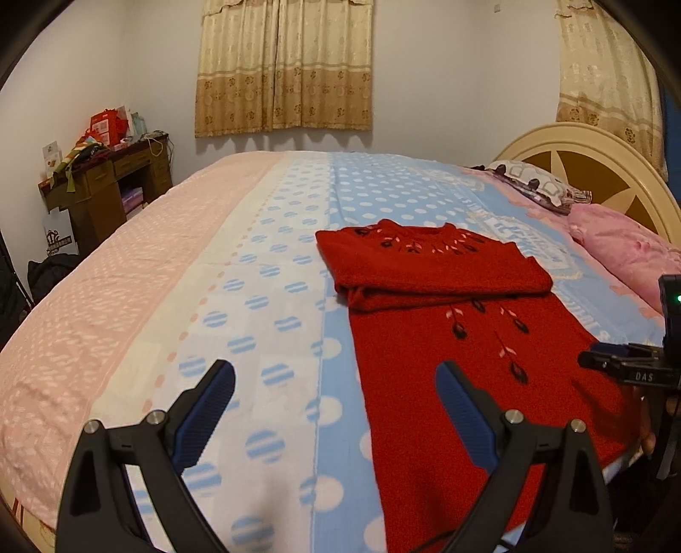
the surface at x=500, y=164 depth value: 1.150 metres
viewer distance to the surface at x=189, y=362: 0.222 metres
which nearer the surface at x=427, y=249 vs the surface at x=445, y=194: the surface at x=427, y=249
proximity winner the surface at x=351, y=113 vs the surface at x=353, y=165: the surface at x=353, y=165
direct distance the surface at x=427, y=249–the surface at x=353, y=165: 0.723 metres
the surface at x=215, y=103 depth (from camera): 1.582 metres
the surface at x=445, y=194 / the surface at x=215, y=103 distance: 2.036 metres
